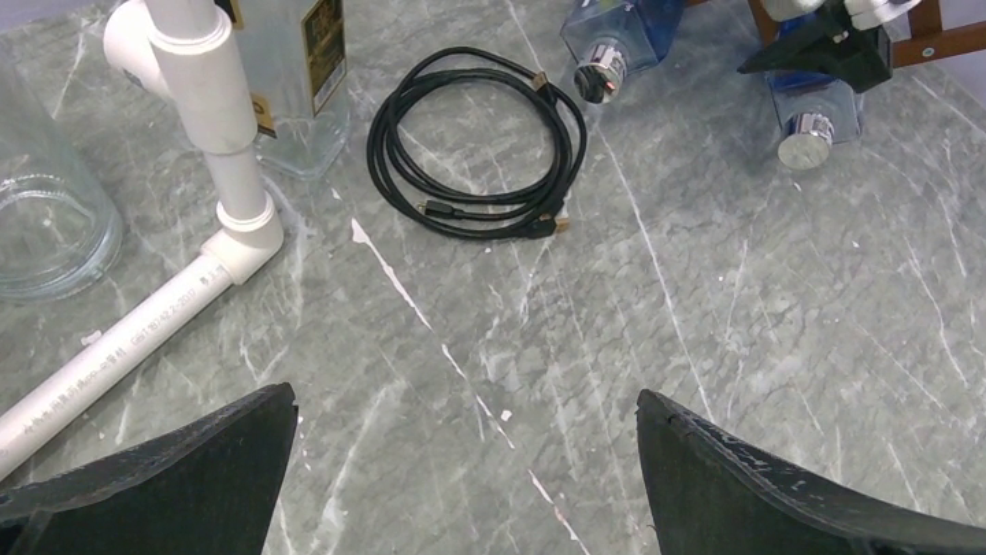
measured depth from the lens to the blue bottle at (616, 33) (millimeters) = 411
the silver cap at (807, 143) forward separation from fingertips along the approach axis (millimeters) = 285
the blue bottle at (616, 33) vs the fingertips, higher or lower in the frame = higher
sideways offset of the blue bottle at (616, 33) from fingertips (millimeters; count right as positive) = +92
